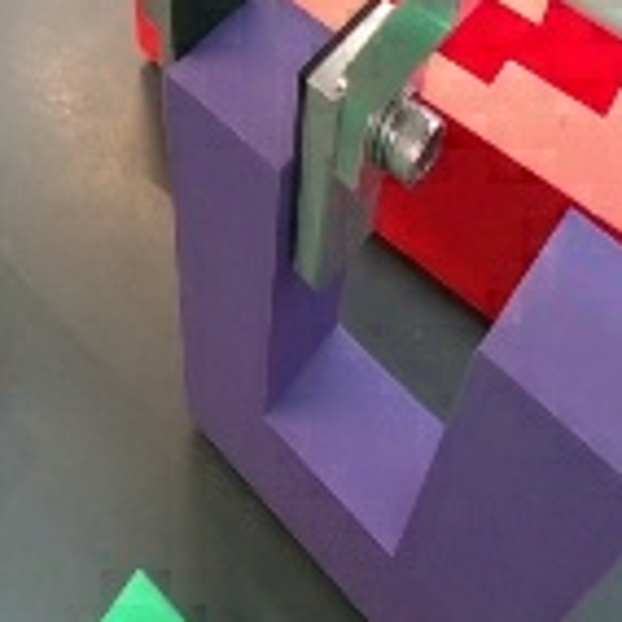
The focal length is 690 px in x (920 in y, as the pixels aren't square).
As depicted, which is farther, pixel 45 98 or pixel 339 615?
pixel 45 98

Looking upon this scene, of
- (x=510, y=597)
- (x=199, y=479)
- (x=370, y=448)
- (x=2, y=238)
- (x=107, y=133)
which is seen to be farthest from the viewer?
(x=107, y=133)

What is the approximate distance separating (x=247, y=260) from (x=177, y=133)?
0.026 meters

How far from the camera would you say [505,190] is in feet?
0.685

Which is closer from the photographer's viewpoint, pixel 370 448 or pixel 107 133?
pixel 370 448

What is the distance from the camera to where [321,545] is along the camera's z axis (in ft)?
0.624

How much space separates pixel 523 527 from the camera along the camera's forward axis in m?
0.127

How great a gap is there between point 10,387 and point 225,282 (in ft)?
0.296

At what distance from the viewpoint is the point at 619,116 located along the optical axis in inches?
8.46

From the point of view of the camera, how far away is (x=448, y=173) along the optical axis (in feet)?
0.715

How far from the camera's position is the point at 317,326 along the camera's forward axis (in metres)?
0.190

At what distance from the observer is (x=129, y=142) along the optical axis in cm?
26.1

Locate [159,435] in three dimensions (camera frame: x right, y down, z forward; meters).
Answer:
(-0.047, 0.029, 0.208)

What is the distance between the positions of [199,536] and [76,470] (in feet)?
0.133

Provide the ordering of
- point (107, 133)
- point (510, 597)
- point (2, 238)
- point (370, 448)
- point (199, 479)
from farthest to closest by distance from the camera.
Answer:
point (107, 133) → point (2, 238) → point (199, 479) → point (370, 448) → point (510, 597)

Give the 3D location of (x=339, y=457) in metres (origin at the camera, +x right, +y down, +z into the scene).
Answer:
(0.007, 0.029, 0.181)

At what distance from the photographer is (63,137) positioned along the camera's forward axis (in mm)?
257

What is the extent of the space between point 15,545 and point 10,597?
1.1 cm

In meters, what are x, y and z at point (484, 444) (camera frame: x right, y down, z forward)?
(0.030, 0.018, 0.124)

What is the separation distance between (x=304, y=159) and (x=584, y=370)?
0.055 metres

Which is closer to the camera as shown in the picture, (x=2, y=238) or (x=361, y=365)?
(x=361, y=365)

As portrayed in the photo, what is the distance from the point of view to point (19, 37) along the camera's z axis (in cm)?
27.9

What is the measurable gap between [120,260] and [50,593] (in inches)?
3.54
